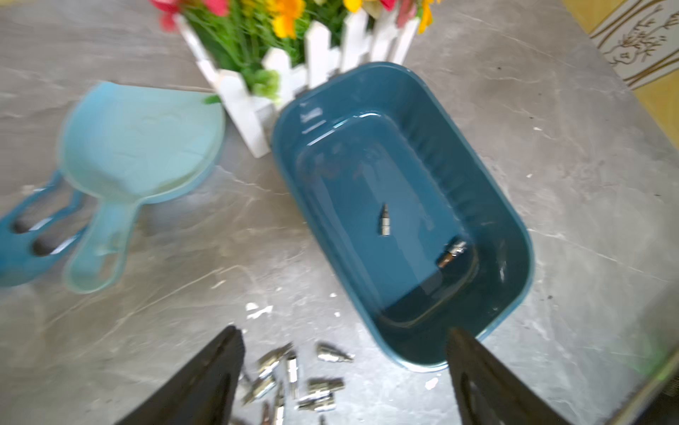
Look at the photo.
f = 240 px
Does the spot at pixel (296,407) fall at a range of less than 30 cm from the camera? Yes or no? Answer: yes
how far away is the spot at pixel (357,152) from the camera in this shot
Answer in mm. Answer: 281 mm or so.
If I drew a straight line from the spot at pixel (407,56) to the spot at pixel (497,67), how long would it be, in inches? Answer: That's roughly 5.2 in.
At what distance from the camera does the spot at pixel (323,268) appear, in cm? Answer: Depth: 25.1 cm.
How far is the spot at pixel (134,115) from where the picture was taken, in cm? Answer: 26.1 cm or so.
